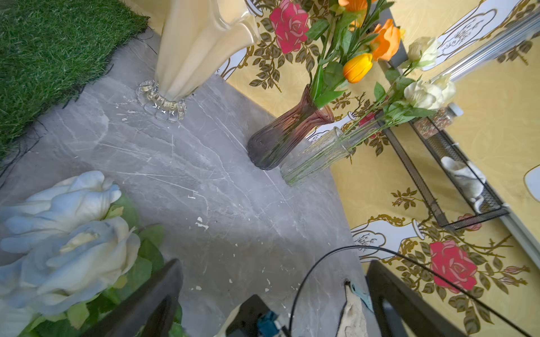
When sorting by increasing size, is it an error if the flower located at (452,264) comes later than the small yellow tulip located at (359,66)?
no
Suppose scene points in front of the lens get negative z values. Which object's z is the maximum of the two, the flower located at (452,264) or the small yellow tulip located at (359,66)?
the small yellow tulip
In a camera frame with z pointing forward, is the z-offset from the flower located at (452,264) to the small yellow tulip located at (359,66) positive or negative?
negative
Suppose the picture is rotated 270 degrees clockwise. Is the flower located at (452,264) then in the bottom or top half?
top
With only a small cloth at hand, which would be easier to cover completely, the flower located at (452,264) or the small yellow tulip located at (359,66)?
the small yellow tulip
In a horizontally flipped copy of this image, which side of the small yellow tulip located at (359,66) would the flower located at (452,264) be on, right or left?
left
